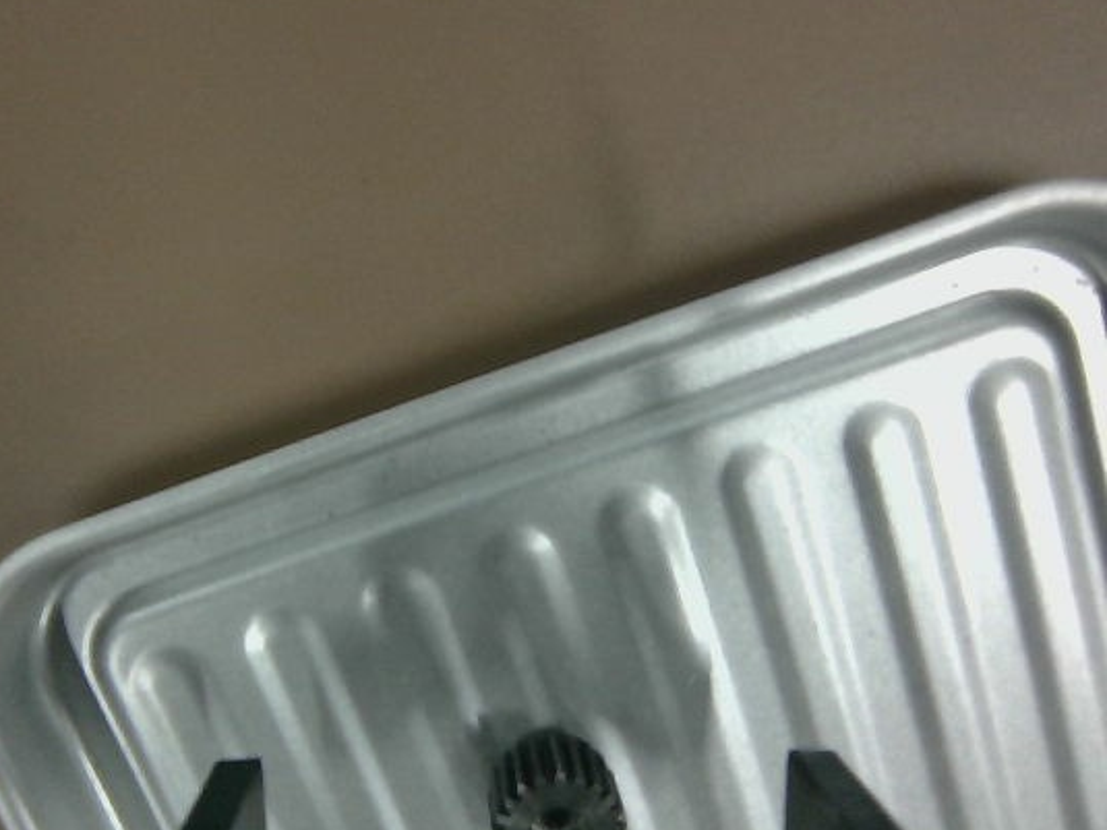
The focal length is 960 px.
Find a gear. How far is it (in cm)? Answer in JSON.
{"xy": [557, 810], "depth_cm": 15.2}
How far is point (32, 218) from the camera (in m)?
0.142
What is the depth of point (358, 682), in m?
0.156
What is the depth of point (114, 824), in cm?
16.1
